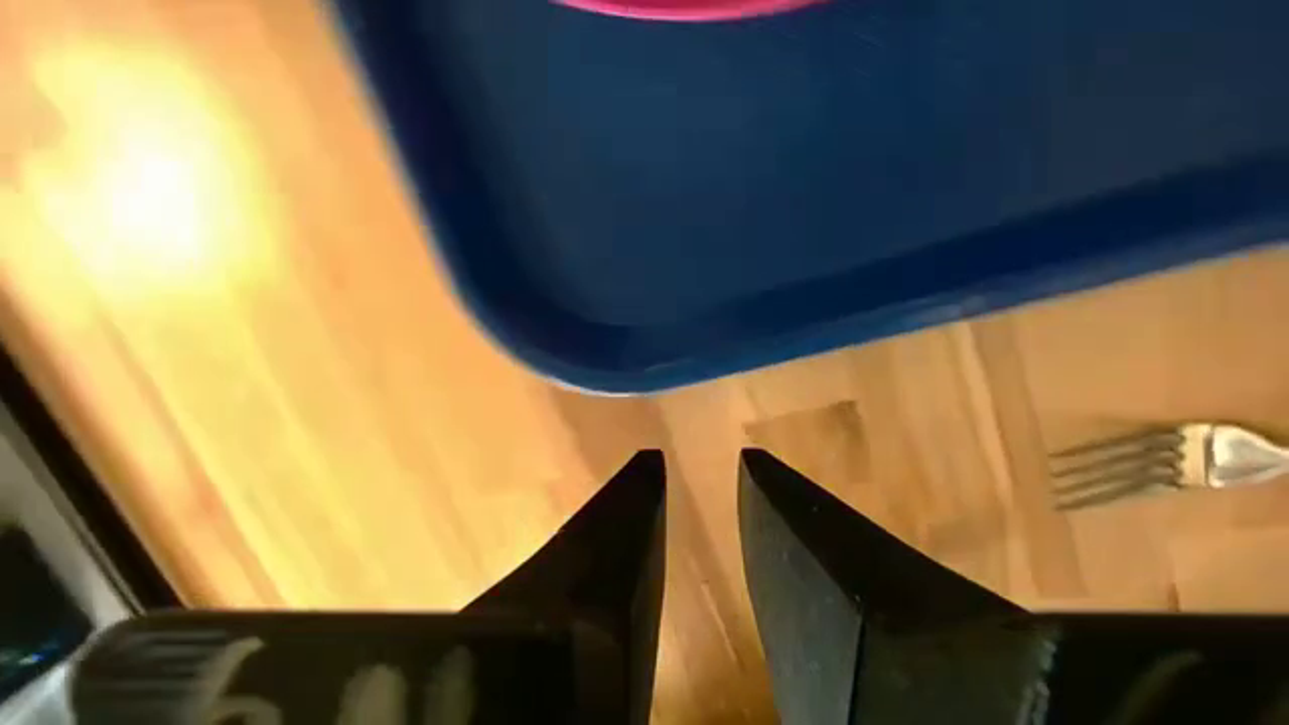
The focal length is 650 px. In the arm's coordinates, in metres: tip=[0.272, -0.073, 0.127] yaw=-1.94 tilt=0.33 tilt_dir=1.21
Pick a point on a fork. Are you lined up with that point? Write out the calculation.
Fork: pixel (1189, 456)
Spot straight below the gripper: (802, 300)
Error right in the picture ≈ 0.131 m
Error up in the picture ≈ -0.047 m
Picture right, in the arm's axes = (cos(yaw), sin(yaw)) = (cos(-1.94), sin(-1.94)) = (-0.361, -0.933)
Picture up, in the arm's axes = (-sin(yaw), cos(yaw)) = (0.933, -0.361)
Move = error right × picture right + error up × picture up = 0.131 × (-0.361, -0.933) + (-0.047) × (0.933, -0.361) = (-0.091, -0.105) m
Target = tip + move = (0.272, -0.073) + (-0.091, -0.105) = (0.181, -0.178) m
Distance to move = √((-0.091)² + (-0.105)²) = 0.139 m
Lined up (within 0.02 m)? 0.139 ≥ 0.02, so no
